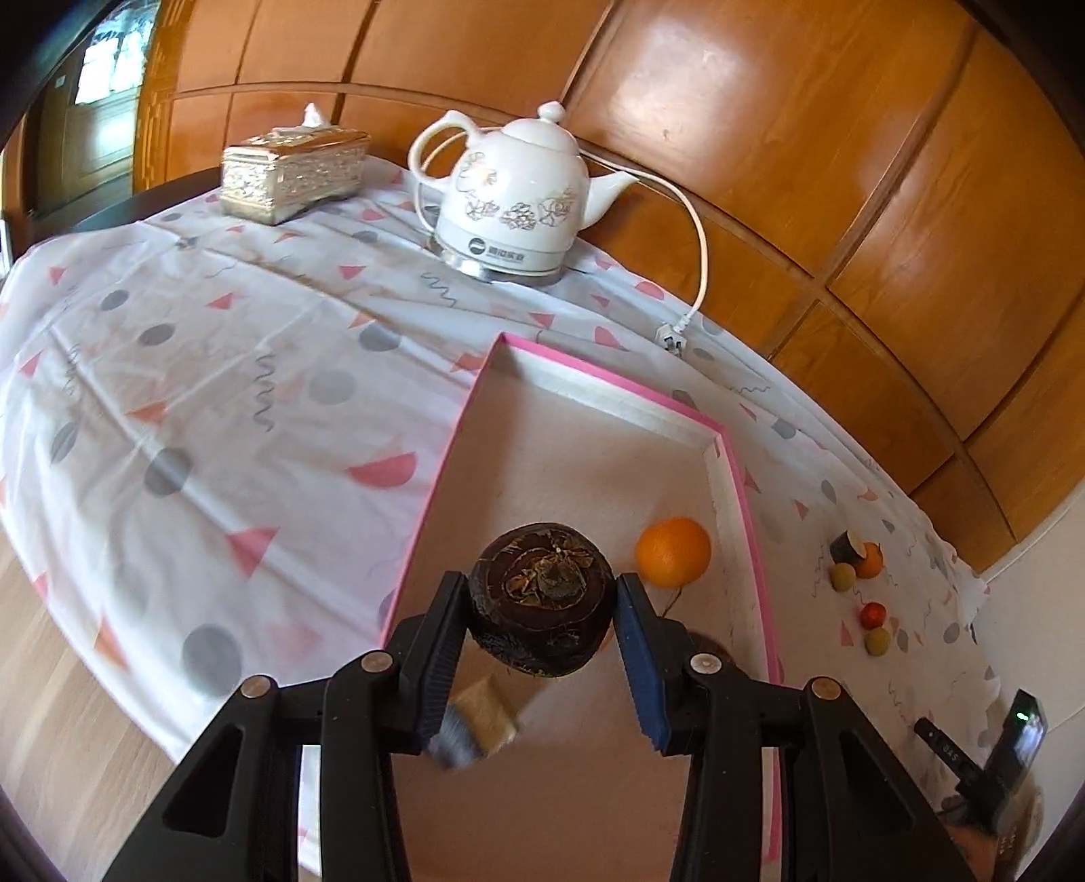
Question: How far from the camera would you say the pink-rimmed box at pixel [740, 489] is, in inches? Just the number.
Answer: 10.2

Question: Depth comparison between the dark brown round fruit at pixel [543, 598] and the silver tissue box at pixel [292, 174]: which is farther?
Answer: silver tissue box

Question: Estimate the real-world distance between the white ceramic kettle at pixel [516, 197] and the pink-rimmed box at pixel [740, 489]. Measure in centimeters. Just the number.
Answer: 31.3

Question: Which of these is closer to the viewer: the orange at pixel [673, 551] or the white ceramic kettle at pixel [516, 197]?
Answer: orange

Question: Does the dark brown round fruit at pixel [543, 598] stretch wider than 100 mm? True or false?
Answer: false

